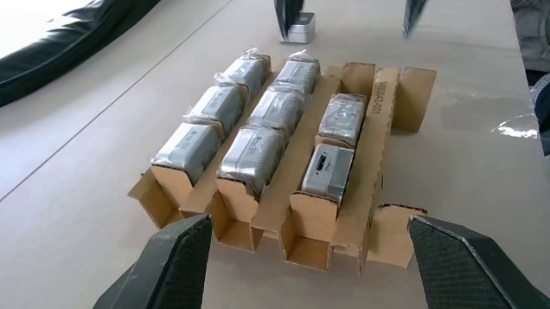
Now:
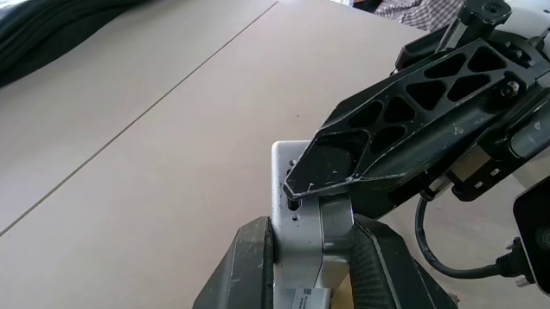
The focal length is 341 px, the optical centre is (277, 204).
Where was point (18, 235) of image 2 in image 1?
[119, 93]
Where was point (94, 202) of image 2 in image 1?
[155, 76]
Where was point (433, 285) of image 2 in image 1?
on the gripper
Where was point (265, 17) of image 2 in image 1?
out of view
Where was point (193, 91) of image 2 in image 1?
[211, 19]
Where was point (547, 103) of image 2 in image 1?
out of view
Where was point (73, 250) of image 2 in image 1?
[146, 94]
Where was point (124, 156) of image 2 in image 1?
[170, 55]
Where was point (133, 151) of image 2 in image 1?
[175, 53]
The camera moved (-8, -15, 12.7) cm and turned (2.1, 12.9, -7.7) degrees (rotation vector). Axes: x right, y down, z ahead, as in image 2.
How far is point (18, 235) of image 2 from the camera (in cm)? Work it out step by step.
In image 1: (119, 93)
Lens distortion: small
With the camera's turn undone = (119, 93) rotated by (-2.1, -12.9, 7.7) degrees = (35, 64)
Disparity in y = 64 - 235 = -171 px
Pixels from centre = 64 - 204 = -140 px
Depth = (focal length × move down - pixels from centre × move ahead) / disparity = (341 × (-15) - (-140) × 12.7) / (-171) = (-5115 - (-1778)) / (-171) = -3337 / (-171) = 19.5 cm
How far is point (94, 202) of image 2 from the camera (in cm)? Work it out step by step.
In image 1: (155, 76)
Lens distortion: small
With the camera's turn undone = (155, 76) rotated by (-2.1, -12.9, 7.7) degrees = (82, 55)
Disparity in y = 55 - 202 = -147 px
Pixels from centre = 55 - 204 = -149 px
Depth = (focal length × move down - pixels from centre × move ahead) / disparity = (341 × (-15) - (-149) × 12.7) / (-147) = (-5115 - (-1892.3)) / (-147) = -3222.7 / (-147) = 21.9 cm
